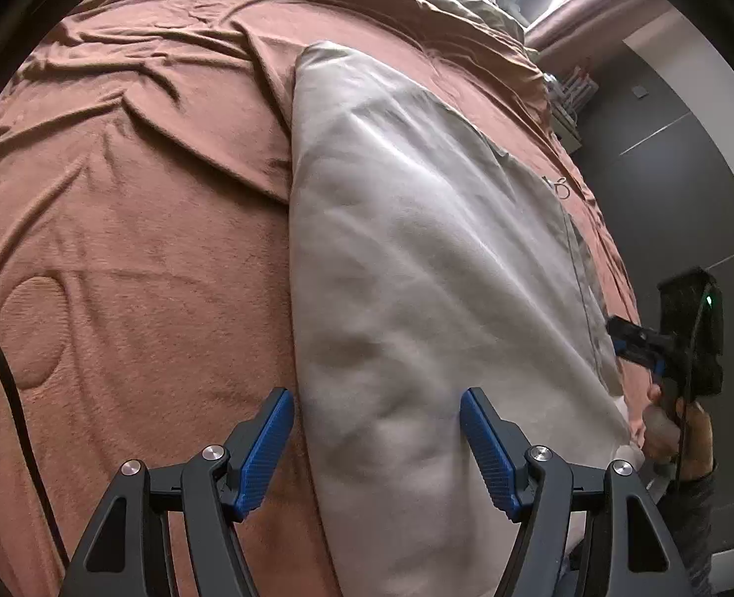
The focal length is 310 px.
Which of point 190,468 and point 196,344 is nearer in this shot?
point 190,468

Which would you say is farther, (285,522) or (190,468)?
(285,522)

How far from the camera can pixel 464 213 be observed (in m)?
0.156

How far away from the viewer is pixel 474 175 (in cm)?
18.5

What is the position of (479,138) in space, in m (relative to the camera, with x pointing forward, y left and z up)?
(0.203, -0.087, 0.126)

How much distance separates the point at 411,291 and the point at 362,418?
0.179 ft

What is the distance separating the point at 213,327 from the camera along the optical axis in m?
0.123

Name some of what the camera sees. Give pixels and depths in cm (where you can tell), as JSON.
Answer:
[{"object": "large pale grey garment", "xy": [421, 265], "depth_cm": 12.9}, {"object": "brown fleece blanket", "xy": [124, 265], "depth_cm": 10.5}, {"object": "black cable", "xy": [11, 389]}]

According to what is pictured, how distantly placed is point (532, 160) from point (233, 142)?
0.456 meters

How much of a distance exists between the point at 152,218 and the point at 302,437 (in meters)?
0.128

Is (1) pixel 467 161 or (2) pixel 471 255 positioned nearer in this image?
(2) pixel 471 255

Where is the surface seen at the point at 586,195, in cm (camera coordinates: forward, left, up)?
(53.7, -50.2, 24.4)

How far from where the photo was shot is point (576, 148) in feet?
3.989

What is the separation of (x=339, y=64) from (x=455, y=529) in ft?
0.967

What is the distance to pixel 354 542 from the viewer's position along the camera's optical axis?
0.095 meters

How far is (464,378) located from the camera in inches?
4.86

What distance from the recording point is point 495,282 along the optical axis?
13.7cm

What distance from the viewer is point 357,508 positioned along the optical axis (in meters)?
0.100
